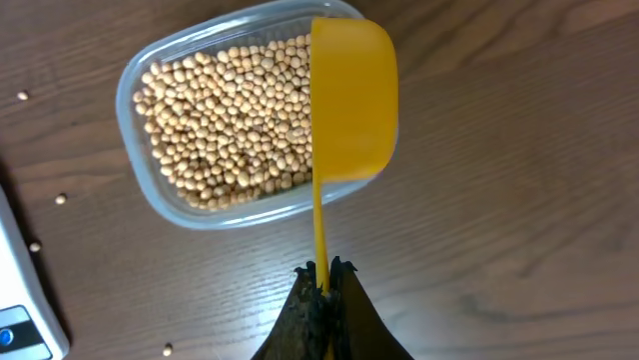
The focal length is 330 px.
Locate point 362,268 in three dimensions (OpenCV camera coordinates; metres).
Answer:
(0.039, 0.075, 0.271)

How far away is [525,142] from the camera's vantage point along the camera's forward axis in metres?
0.255

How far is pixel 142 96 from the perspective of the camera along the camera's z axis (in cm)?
19.3

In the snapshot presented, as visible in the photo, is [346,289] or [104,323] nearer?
[346,289]

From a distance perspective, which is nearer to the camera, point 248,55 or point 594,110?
point 248,55

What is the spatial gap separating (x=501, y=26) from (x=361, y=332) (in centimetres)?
27.0

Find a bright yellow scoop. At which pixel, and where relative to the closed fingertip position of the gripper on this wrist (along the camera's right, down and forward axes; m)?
(351, 100), offset (0.012, -0.060, 0.011)

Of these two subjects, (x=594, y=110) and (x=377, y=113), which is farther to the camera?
(x=594, y=110)

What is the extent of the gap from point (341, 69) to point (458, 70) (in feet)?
0.603

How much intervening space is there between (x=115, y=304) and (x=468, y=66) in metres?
0.356

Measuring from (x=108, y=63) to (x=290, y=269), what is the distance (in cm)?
22.4

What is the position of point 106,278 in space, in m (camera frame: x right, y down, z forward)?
(-0.183, 0.087, 0.280)

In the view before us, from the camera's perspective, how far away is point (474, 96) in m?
0.252

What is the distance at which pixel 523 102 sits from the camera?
0.825 ft

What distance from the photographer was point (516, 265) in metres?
0.266

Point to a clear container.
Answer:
(134, 86)

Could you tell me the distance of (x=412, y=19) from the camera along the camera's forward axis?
247 millimetres

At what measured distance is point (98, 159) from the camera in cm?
26.8

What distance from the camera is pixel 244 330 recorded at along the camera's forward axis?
0.921ft
